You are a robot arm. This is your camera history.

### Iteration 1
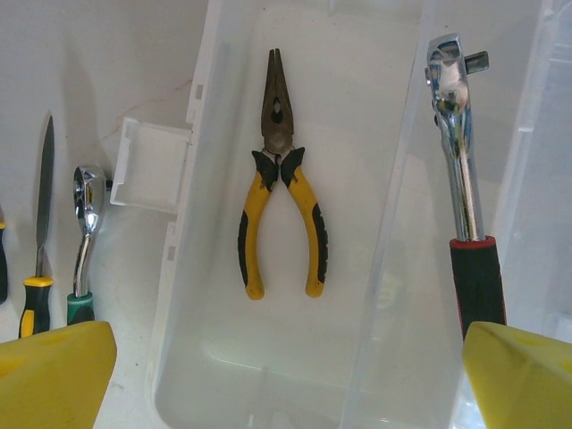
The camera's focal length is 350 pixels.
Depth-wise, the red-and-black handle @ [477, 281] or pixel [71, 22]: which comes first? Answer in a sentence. The red-and-black handle @ [477, 281] sits closer.
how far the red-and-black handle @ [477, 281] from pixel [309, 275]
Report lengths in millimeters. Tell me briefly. Somewhere around 108 mm.
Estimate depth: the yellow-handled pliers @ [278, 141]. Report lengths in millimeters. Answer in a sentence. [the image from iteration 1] That's 225 mm.

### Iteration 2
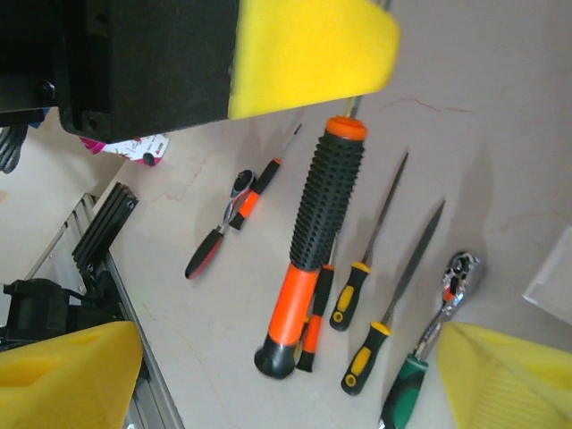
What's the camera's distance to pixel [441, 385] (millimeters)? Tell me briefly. About 250 mm.
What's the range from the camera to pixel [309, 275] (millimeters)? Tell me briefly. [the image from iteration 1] Somewhere near 231 mm.
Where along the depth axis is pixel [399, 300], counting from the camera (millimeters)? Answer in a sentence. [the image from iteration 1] Pixel [399, 300] sits about 232 mm away.

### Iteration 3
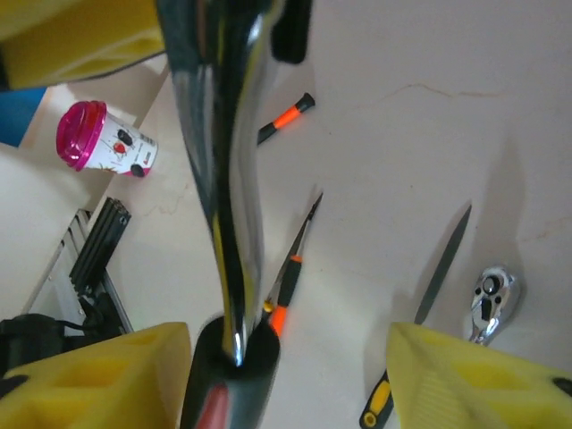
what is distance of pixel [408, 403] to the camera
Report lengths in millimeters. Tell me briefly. Somewhere near 80 mm.
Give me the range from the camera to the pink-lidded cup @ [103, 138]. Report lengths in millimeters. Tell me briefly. Looks like 458 mm.
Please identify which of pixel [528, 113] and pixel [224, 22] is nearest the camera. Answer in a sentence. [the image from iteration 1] Pixel [224, 22] is nearer.
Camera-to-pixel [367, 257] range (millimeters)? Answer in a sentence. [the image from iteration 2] I'd estimate 311 mm.
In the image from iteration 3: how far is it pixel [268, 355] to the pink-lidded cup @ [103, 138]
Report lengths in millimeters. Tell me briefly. Approximately 470 mm.
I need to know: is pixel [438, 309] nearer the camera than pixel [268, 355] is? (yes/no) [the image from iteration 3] No.
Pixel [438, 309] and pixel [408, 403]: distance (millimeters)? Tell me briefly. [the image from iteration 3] Around 183 mm, point to point.
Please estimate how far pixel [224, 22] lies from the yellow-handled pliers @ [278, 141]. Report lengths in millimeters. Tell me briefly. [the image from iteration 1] 74 mm or so.
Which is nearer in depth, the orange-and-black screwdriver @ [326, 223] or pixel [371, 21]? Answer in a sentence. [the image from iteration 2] Pixel [371, 21] is closer.
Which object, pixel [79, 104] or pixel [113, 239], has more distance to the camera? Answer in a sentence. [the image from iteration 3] Pixel [113, 239] is the farther one.
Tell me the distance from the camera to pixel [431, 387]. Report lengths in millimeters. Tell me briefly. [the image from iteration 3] 68 mm.
